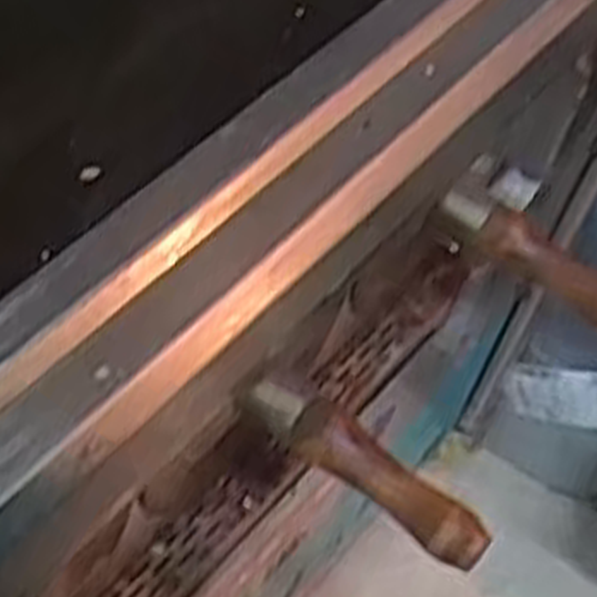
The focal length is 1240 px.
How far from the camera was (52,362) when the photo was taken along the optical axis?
17.35 inches

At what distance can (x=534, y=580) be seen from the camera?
1461 millimetres

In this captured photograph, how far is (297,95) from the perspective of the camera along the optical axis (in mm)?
542

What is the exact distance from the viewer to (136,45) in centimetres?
54.2

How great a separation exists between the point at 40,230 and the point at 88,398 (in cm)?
7.6

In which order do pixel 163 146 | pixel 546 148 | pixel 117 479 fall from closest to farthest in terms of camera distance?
pixel 163 146, pixel 117 479, pixel 546 148

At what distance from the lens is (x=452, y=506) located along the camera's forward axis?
0.680 meters

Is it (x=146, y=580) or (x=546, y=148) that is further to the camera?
(x=546, y=148)

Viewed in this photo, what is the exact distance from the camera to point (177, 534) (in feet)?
2.545

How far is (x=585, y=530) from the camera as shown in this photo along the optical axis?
1507 millimetres

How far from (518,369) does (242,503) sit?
0.646 meters

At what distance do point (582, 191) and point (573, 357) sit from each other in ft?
1.180

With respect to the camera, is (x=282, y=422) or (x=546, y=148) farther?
(x=546, y=148)

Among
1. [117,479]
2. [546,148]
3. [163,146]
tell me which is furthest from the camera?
[546,148]

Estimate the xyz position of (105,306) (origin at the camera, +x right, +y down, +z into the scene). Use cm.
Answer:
(-7.1, 0.3, 45.8)

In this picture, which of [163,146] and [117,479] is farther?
[117,479]

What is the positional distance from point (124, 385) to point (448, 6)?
24.8 cm

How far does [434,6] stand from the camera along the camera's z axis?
589mm

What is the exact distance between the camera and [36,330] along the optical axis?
0.446 meters

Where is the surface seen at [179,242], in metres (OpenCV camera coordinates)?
(-0.047, -0.022, 0.487)

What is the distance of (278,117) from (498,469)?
103.5cm

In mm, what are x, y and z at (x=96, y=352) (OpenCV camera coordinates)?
(-73, 20, 451)
